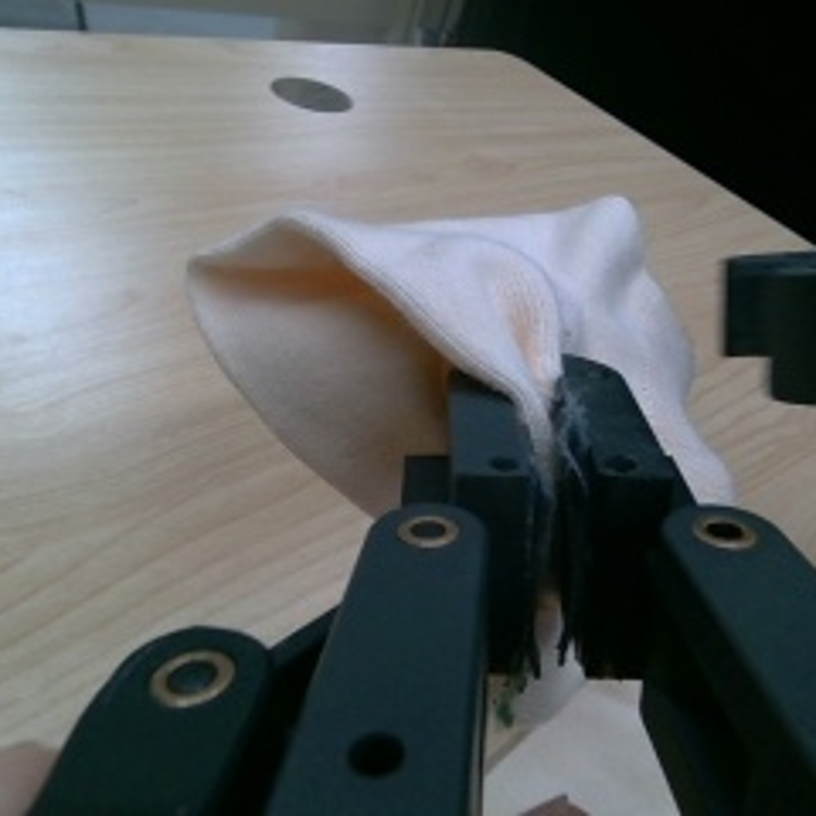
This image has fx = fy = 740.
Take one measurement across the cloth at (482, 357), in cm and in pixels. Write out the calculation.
Real span ≈ 8.0 cm
Edges: (226, 369), (688, 349)
Span in the image = √((688 − 226)² + (369 − 349)²) = 462 px
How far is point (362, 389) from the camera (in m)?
0.104
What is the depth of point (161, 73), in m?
0.406
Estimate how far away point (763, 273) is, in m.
0.153
